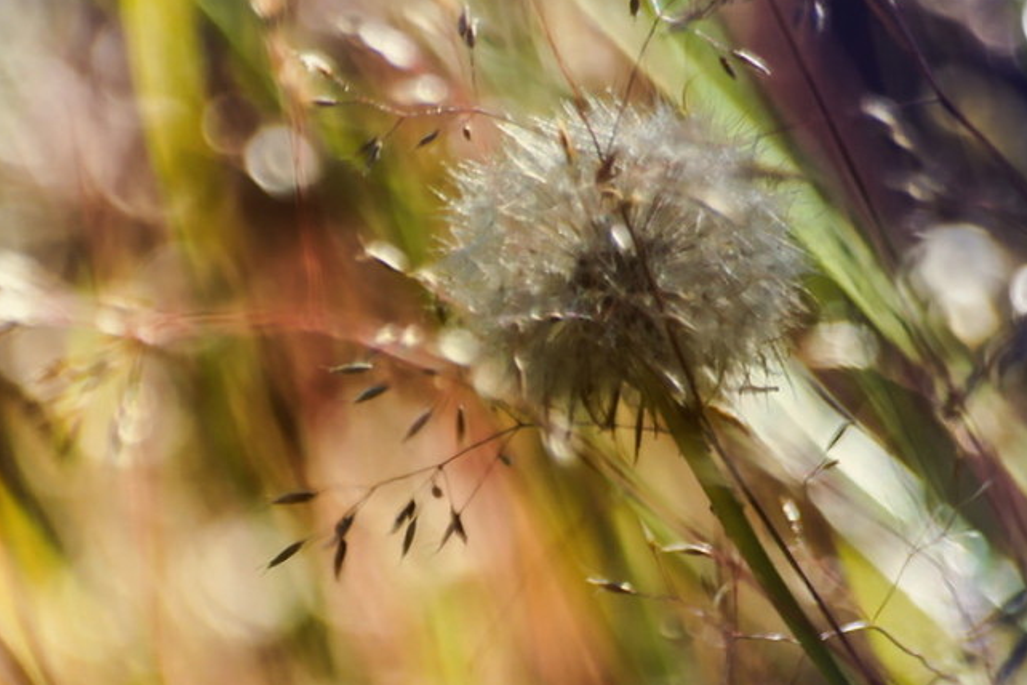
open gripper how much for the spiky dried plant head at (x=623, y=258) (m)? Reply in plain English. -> The breadth of the spiky dried plant head at (x=623, y=258) is about 0.035 metres.
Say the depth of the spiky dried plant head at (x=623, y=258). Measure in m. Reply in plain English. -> The spiky dried plant head at (x=623, y=258) appears at a camera distance of 0.183 metres.
